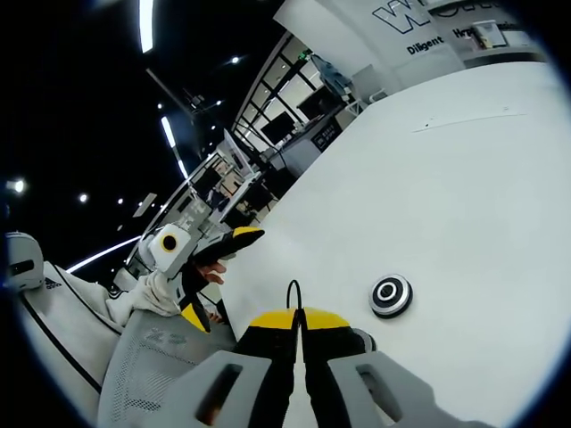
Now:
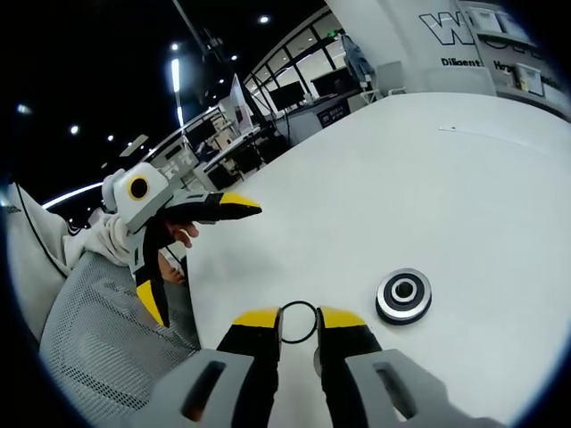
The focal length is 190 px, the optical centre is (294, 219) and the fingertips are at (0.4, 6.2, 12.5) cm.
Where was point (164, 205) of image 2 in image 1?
[192, 253]
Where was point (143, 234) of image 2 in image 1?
[180, 277]
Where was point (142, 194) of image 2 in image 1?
[173, 247]
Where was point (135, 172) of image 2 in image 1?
[163, 231]
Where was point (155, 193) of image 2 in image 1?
[183, 244]
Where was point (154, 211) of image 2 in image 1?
[185, 259]
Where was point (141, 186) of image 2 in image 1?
[170, 241]
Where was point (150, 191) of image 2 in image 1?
[178, 244]
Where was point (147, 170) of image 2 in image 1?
[173, 228]
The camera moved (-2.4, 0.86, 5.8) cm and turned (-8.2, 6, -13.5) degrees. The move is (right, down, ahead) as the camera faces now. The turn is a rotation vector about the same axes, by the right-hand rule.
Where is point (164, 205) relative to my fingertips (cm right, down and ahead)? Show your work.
Match in image 1: (192, 253)
Lens distortion: too large to triangulate
Estimated depth ≈ 19.9 cm
Right of the camera ≈ -16.5 cm
Down from the camera ≈ -1.8 cm
From the fingertips = (right, down, depth) − fingertips = (-16.5, -1.8, 19.9) − (0.4, 6.2, 12.5) = (-16.9, -8.0, 7.4) cm
Would closing now pinch that exact spot? no
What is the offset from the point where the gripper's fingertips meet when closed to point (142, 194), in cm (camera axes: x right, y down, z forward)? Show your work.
Match in image 1: (173, 247)
Lens distortion: too large to triangulate
Estimated depth ≈ 16.5 cm
Right of the camera ≈ -17.6 cm
Down from the camera ≈ -2.9 cm
From the fingertips = (right, down, depth) − fingertips = (-17.6, -2.9, 16.5) − (0.4, 6.2, 12.5) = (-18.0, -9.1, 4.0) cm
Would closing now pinch that exact spot? no
